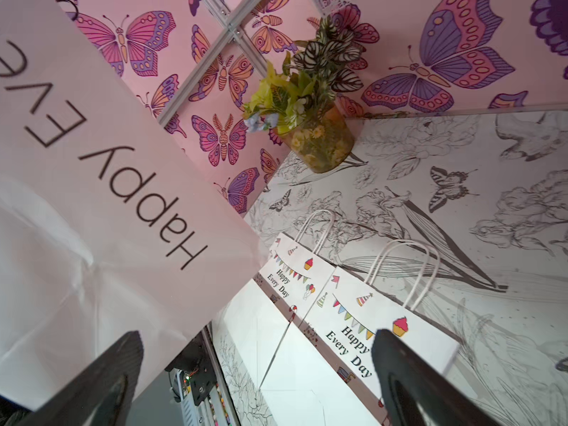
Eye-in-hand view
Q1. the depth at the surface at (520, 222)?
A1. Around 0.367 m.

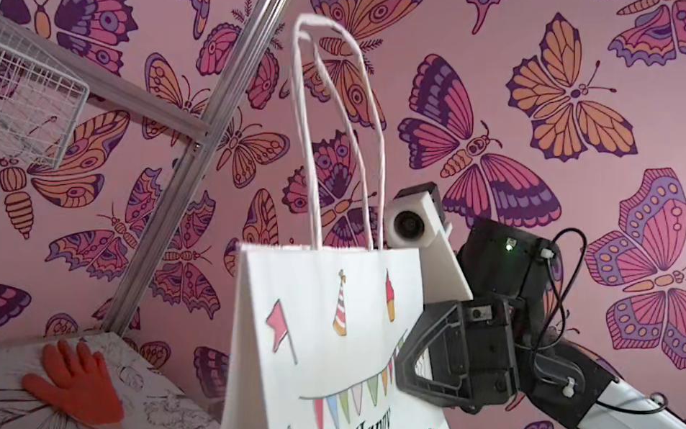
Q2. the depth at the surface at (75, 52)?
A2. Around 0.652 m.

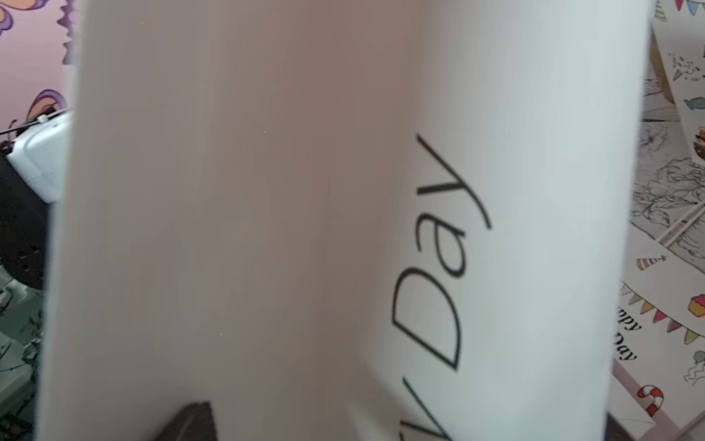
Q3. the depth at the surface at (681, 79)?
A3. Around 0.457 m.

